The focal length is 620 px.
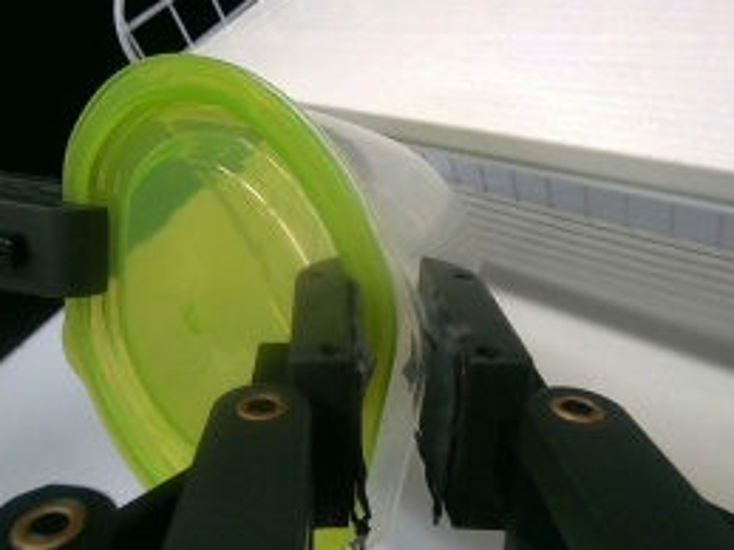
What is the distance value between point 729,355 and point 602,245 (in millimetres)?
99

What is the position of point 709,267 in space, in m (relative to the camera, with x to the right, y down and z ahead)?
(0.187, -0.004, 0.351)

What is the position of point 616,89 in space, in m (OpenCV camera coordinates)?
(0.071, -0.053, 0.182)

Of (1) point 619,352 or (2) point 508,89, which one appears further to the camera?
(1) point 619,352

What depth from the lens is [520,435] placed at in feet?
0.236

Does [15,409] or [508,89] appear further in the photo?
[15,409]

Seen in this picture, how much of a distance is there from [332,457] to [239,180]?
0.219ft

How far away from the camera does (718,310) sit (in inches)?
13.09

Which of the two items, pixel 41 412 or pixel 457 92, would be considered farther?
pixel 41 412

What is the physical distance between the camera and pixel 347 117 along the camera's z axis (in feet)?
0.732

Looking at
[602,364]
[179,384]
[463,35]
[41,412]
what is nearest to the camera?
[179,384]

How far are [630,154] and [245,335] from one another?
108 millimetres

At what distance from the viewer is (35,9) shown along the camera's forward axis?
0.499 metres

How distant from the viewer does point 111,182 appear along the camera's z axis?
0.490ft

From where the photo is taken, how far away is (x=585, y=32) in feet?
0.683

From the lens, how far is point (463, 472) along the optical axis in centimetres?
7.8

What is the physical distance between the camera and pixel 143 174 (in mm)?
141

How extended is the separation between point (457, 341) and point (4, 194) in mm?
123

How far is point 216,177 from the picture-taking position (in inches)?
4.98

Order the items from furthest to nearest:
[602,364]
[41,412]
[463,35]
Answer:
[41,412] → [602,364] → [463,35]

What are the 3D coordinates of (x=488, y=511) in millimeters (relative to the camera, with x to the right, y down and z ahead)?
(15, 30, 80)

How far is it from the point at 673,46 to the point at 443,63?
72mm

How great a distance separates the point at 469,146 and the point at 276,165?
96 millimetres
